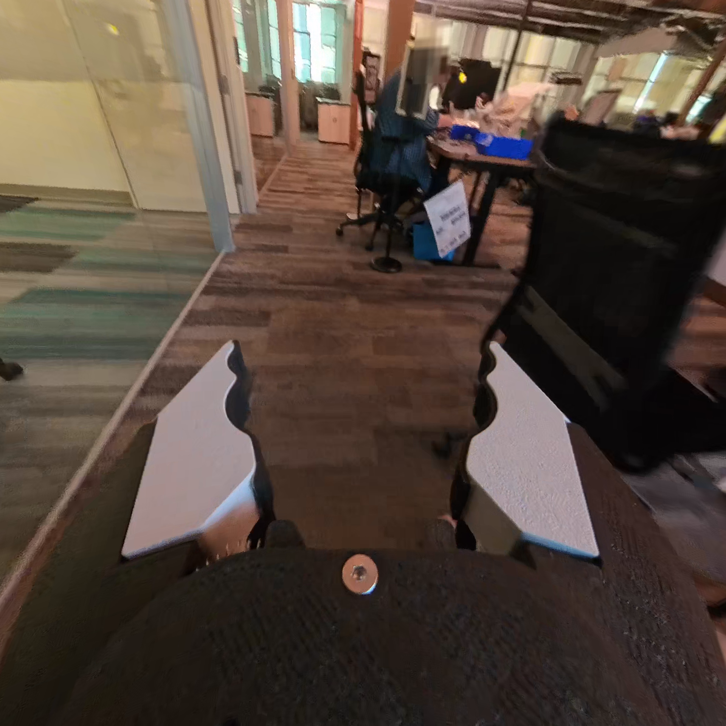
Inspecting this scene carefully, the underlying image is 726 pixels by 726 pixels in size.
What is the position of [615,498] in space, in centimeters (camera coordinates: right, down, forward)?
(5.4, 2.9, 6.6)

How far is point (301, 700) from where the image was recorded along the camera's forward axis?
0.04 metres

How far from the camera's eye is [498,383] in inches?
3.96

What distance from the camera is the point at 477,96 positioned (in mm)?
3870

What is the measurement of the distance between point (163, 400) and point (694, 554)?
1.92 m

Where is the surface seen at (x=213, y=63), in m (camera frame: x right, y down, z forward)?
(-1.137, -2.269, 2.309)

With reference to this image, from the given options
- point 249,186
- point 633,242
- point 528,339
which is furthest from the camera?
point 249,186

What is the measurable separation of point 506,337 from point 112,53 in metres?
2.21

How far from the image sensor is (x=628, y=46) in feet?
13.27

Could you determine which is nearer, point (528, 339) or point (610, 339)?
point (610, 339)

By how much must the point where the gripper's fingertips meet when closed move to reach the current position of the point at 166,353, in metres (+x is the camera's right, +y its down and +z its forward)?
(-0.925, -0.032, 1.279)

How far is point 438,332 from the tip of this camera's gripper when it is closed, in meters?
1.68

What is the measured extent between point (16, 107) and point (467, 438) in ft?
7.96

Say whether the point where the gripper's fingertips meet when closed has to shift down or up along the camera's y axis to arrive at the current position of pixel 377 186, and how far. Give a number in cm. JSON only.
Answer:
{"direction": "up", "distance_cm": 136.9}

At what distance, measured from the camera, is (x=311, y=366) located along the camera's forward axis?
4.784ft

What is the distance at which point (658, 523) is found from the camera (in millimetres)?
1028

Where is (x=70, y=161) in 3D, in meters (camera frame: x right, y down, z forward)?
(-1.637, -1.125, 1.702)

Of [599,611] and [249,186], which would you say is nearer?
[599,611]

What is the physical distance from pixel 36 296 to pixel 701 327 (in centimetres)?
411.1

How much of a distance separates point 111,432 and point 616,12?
6904mm

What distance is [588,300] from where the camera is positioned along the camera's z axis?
643mm

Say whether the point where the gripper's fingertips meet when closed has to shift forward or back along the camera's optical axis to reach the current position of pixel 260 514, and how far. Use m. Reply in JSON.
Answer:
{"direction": "back", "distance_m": 0.079}

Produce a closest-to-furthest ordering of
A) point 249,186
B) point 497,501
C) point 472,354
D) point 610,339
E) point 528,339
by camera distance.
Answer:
point 497,501 < point 610,339 < point 528,339 < point 472,354 < point 249,186

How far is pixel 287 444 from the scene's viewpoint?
3.705ft

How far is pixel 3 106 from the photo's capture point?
132.6 cm

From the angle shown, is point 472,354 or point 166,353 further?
point 472,354

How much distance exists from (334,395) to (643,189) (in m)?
1.11
